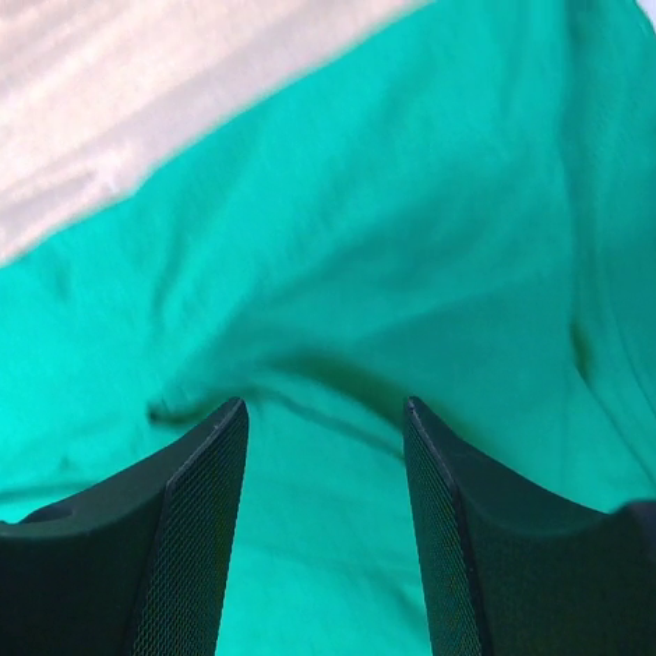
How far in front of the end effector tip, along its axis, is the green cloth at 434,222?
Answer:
I'd say 2.6 inches.
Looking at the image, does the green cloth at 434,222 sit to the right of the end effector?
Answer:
yes
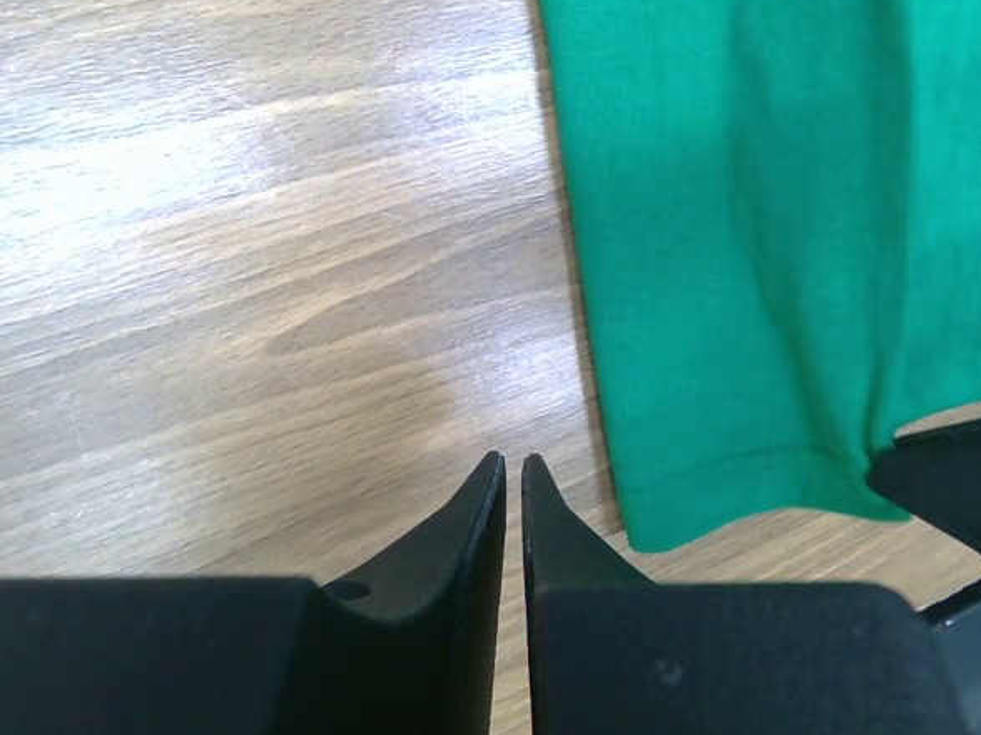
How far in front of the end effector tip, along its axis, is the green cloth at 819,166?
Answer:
I'd say 3.9 inches.
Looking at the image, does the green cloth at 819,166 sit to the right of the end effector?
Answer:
yes
